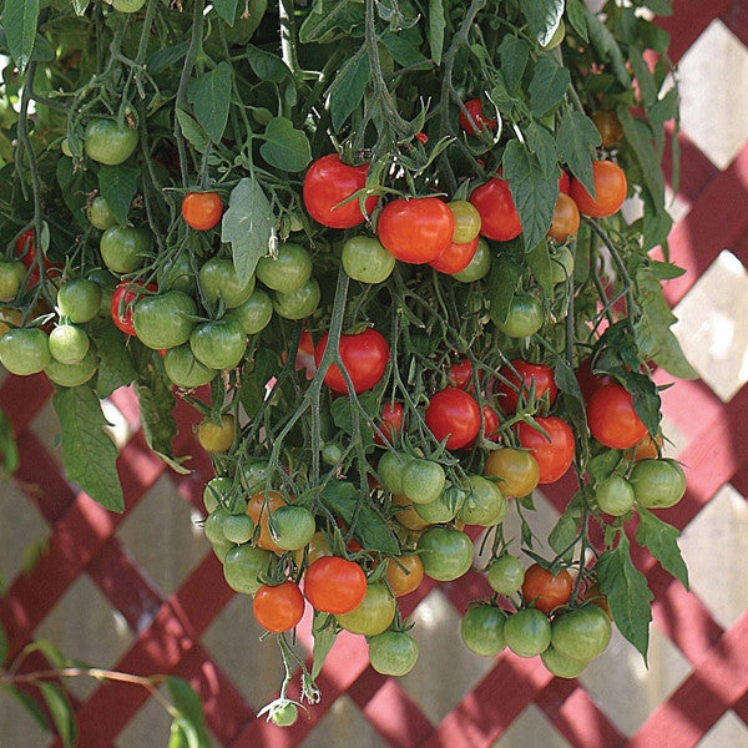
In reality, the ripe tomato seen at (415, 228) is 3.3 cm wide.
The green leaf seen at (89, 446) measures 2.6 cm across.
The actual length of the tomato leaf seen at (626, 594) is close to 6.3 cm.
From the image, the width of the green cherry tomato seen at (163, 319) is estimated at 2.8 cm.
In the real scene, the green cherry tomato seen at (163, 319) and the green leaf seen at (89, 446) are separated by 14.9 cm, point to point.
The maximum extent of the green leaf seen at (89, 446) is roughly 6.7 cm.
